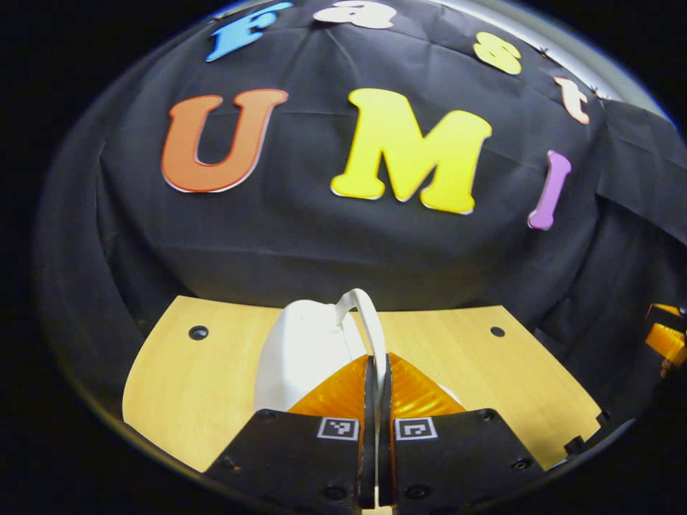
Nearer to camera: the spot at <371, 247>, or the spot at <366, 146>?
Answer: the spot at <366, 146>
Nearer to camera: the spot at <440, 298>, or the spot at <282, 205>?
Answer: the spot at <282, 205>
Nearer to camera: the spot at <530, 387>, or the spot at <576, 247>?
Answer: the spot at <530, 387>
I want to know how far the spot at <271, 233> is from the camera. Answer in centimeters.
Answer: 47.8cm
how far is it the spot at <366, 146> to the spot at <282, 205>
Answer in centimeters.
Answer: 21.8cm
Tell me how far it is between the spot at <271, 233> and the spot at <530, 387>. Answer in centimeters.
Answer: 73.9cm
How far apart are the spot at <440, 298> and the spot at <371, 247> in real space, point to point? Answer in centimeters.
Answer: 26.7cm
